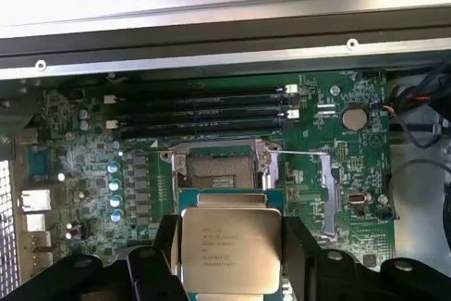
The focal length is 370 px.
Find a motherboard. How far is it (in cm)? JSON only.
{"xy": [133, 151], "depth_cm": 31.2}
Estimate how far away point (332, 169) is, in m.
0.31
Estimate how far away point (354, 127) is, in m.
0.30
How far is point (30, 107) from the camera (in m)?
0.26
